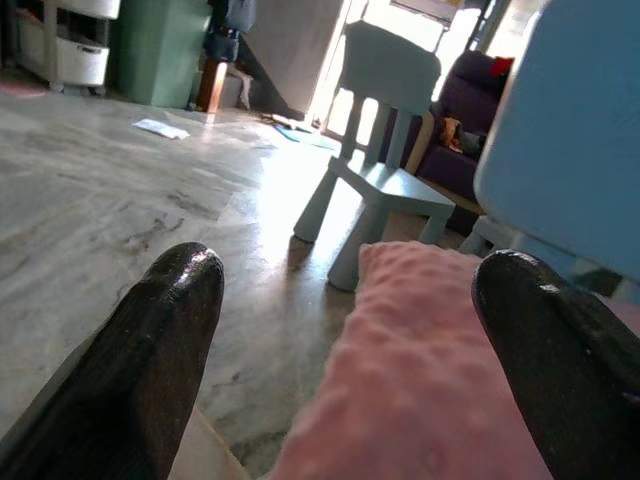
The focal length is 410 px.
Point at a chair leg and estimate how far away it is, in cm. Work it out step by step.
Location: (310, 222)
Edges: (302, 239), (334, 174)
Span in the image = √((334 − 302)² + (239 − 174)²) = 72 px
Physical span ≈ 23.0 cm
Distance = focal length × physical span / span in the image = 410 × 23.0 / 72 = 131.0 cm
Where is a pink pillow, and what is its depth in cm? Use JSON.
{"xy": [414, 404], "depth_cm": 14.8}
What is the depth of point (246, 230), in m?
1.219
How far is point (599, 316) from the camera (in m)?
0.069
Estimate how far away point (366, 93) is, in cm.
116.4
